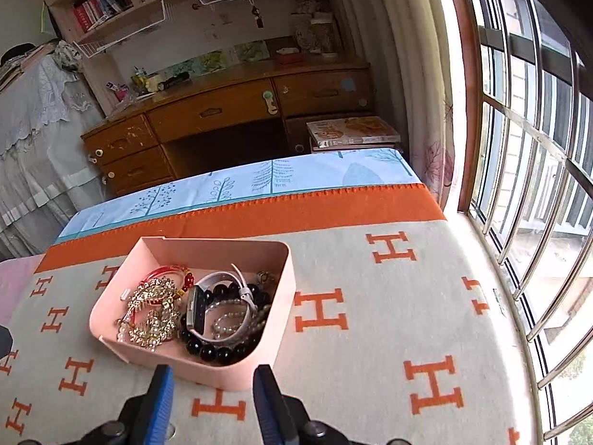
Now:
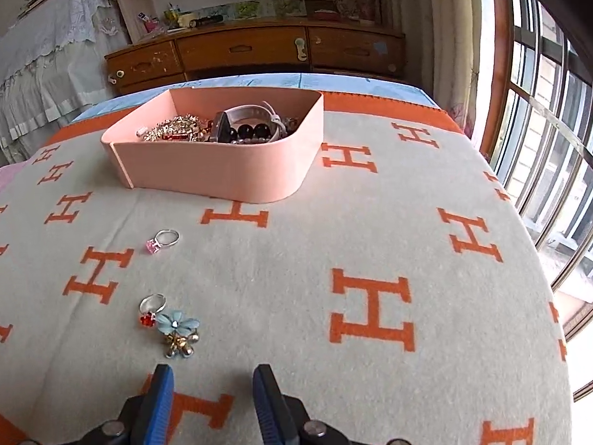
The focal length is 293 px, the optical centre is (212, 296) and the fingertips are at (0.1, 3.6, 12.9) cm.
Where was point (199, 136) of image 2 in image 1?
[178, 302]
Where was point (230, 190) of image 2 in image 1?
[211, 384]
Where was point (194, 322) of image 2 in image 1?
out of view
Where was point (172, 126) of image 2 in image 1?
[151, 291]
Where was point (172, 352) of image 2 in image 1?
out of view
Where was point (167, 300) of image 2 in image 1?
out of view
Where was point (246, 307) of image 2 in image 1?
out of view
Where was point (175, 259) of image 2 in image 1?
out of view
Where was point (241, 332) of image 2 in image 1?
out of view
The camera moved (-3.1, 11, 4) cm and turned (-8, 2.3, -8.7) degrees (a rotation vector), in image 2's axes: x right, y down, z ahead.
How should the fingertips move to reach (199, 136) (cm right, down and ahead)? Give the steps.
In image 1: (178, 302)
Lens distortion: too large to triangulate
Depth by eye ≈ 24.0 cm
Right of the camera ≈ -1.1 cm
Down from the camera ≈ -14.6 cm
From the fingertips = (right, down, depth) - fingertips = (-1.1, -14.6, 24.0) - (0.1, 3.6, 12.9) = (-1.2, -18.2, 11.1) cm
Between the fingers? no
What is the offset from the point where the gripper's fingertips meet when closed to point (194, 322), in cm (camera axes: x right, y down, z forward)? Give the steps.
In image 1: out of view, so can't triangulate
Depth by eye ≈ 14.3 cm
Right of the camera = (x - centre x) * depth / focal length = (194 - 212) * 14.3 / 293 = -0.9 cm
Down from the camera = (y - centre y) * depth / focal length = (322 - 296) * 14.3 / 293 = 1.3 cm
From the fingertips = (right, down, depth) - fingertips = (-0.9, 1.3, 14.3) - (0.1, 3.6, 12.9) = (-1.0, -2.3, 1.4) cm
Between the fingers? no
